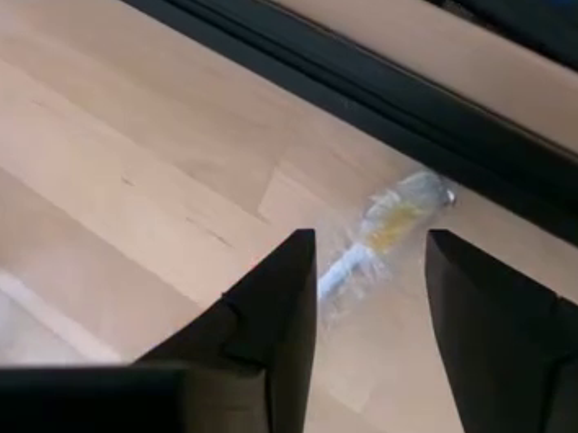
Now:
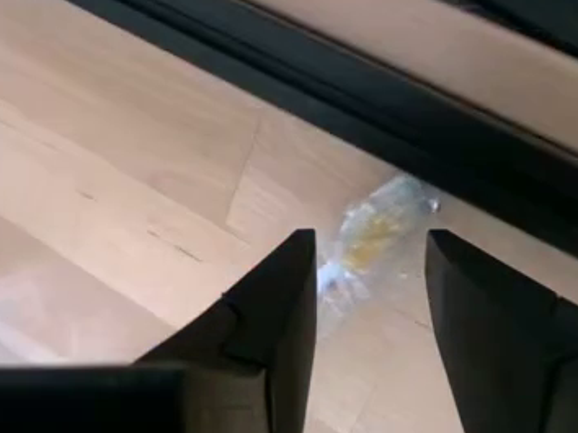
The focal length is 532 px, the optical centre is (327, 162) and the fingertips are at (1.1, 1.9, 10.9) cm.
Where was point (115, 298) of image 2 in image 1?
[148, 279]
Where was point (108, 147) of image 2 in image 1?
[152, 139]
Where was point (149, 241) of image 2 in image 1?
[184, 226]
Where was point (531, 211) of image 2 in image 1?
[540, 206]
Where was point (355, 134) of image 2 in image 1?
[381, 131]
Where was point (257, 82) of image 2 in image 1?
[295, 82]
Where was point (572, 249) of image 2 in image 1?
[577, 241]
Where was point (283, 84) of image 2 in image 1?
[318, 84]
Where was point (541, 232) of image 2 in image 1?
[549, 225]
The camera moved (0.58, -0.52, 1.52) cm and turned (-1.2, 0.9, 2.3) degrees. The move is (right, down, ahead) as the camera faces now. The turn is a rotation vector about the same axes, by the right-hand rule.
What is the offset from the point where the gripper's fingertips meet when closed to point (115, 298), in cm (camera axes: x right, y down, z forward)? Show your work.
Match in image 1: (148, 279)
Lens distortion: small
With the camera's turn undone = (148, 279) rotated by (1.2, -0.9, -2.3) degrees = (144, 275)
Disparity in x = 144 - 115 = 29 px
Pixels from centre = 144 - 327 = -183 px
Depth = (focal length × move right - pixels from centre × move ahead) / disparity = (532 × 0.58 - (-183) × 1.52) / 29 = (308.56 - (-278.16)) / 29 = 586.72 / 29 = 20.2 cm
Right of the camera = (x - centre x) × depth / focal length = (115 - 327) × 20.2 / 532 = -8.0 cm
Down from the camera = (y - centre y) × depth / focal length = (298 - 162) × 20.2 / 532 = 5.2 cm
From the fingertips = (right, down, depth) - fingertips = (-8.0, 5.2, 20.2) - (1.1, 1.9, 10.9) = (-9.1, 3.3, 9.3) cm
Would closing now pinch that exact spot? no
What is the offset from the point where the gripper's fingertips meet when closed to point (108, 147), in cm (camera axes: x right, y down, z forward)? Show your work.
Match in image 1: (152, 139)
Lens distortion: small
With the camera's turn undone = (152, 139) rotated by (1.2, -0.9, -2.3) degrees = (141, 135)
Disparity in x = 141 - 108 = 33 px
Pixels from centre = 141 - 327 = -186 px
Depth = (focal length × move right - pixels from centre × move ahead) / disparity = (532 × 0.58 - (-186) × 1.52) / 33 = (308.56 - (-282.72)) / 33 = 591.28 / 33 = 17.9 cm
Right of the camera = (x - centre x) × depth / focal length = (108 - 327) × 17.9 / 532 = -7.4 cm
Down from the camera = (y - centre y) × depth / focal length = (147 - 162) × 17.9 / 532 = -0.5 cm
From the fingertips = (right, down, depth) - fingertips = (-7.4, -0.5, 17.9) - (1.1, 1.9, 10.9) = (-8.5, -2.4, 7.0) cm
Would closing now pinch that exact spot? no
